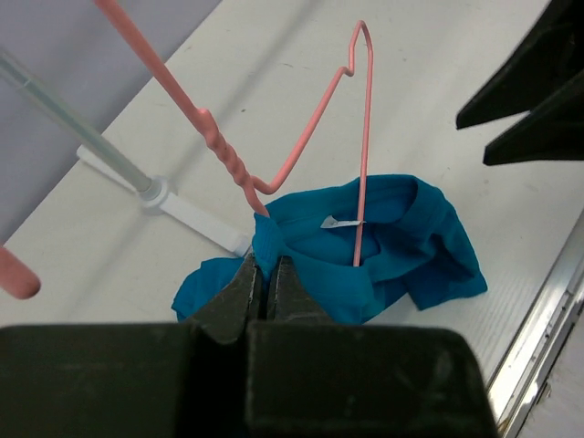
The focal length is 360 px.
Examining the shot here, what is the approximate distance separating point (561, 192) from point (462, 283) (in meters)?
0.177

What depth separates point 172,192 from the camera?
0.543 metres

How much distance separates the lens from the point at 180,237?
534mm

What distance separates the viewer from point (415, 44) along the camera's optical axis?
566 mm

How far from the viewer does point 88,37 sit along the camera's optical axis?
0.567m

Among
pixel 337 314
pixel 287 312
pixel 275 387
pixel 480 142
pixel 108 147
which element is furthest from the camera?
pixel 480 142

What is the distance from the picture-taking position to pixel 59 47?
543 mm

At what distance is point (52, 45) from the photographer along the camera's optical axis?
53.4 centimetres

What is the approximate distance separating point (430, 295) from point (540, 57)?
0.889 feet

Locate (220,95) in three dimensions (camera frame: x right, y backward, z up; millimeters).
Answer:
(-113, -622, 221)

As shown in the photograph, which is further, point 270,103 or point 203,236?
point 270,103

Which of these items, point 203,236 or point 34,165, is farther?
point 34,165

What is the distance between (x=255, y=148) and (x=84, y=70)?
318 mm

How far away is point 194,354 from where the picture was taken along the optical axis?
4.3cm

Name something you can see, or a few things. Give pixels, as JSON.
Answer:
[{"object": "t-shirt", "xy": [401, 255]}, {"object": "white label", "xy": [329, 224]}]

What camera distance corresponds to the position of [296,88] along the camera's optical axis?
588mm

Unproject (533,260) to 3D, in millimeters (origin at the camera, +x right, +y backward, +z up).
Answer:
(290, -413, -44)

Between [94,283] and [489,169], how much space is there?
584mm
